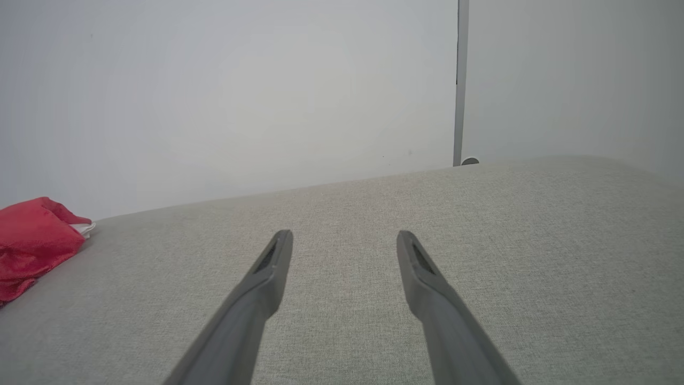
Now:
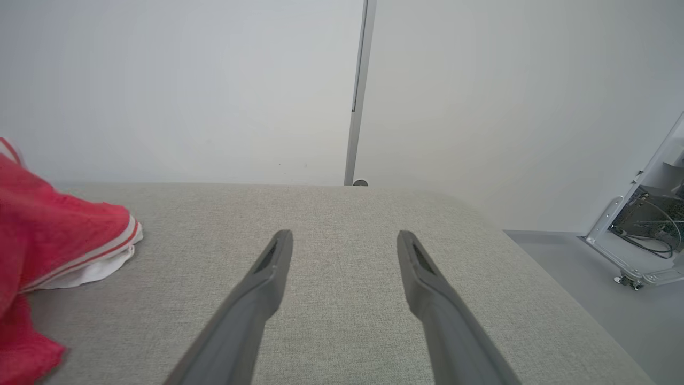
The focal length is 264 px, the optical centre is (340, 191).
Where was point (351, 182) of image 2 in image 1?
[459, 162]
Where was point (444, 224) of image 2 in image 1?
[610, 191]
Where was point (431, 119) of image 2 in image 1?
[553, 72]
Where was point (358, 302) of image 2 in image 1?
[534, 287]
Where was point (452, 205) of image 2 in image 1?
[610, 168]
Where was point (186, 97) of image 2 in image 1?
[293, 109]
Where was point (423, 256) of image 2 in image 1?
on the gripper
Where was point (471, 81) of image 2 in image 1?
[601, 15]
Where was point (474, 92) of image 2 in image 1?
[607, 28]
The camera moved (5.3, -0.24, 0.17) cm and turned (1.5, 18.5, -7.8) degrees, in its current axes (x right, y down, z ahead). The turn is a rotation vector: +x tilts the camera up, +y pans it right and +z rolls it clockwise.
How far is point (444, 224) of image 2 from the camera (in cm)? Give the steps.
In image 1: (610, 191)
Lens distortion: too large to triangulate
Depth by eye ≈ 37.6 cm
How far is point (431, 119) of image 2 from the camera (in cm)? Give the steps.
In image 1: (553, 72)
Lens distortion: too large to triangulate
Depth by eye ≈ 64.7 cm
